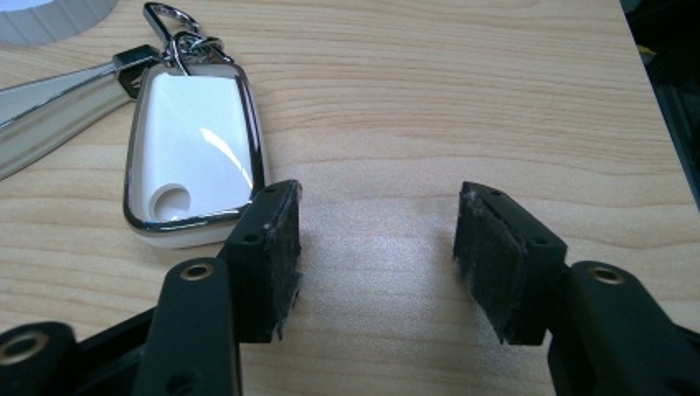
- Length of the straight line joining the white key fob located at (192,155) and point (364,332)?
[A] 2.9 inches [B] 18.8 inches [C] 5.4 inches [D] 10.1 inches
- A
- Check which of point (667,162) and point (71,258) is farther from the camera.
[A] point (667,162) [B] point (71,258)
- A
- How far from the camera would you say the white key fob located at (192,155) is?
[A] 4.3 inches [B] 8.5 inches
- A
- Judging by depth only, is point (20,23) nearer to the viewer than point (322,207)?
[A] Yes [B] No
- B
- Is point (248,233) farther from the camera than point (364,332)?
[A] No [B] Yes
- A
- What's the distance to point (603,276) from the camera position?
[A] 2.5 inches [B] 1.1 inches [C] 5.4 inches
- A
